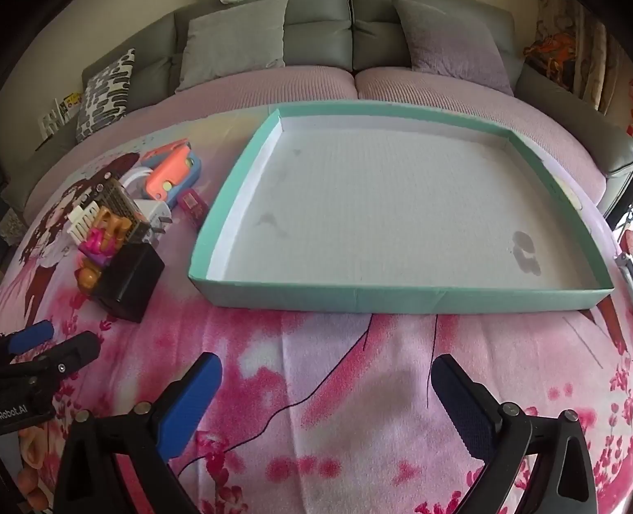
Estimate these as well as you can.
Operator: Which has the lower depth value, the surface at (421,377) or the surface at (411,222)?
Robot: surface at (421,377)
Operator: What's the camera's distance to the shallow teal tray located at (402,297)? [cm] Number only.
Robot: 11
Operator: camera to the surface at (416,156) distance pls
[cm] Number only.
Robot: 22
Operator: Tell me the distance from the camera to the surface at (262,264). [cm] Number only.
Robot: 16
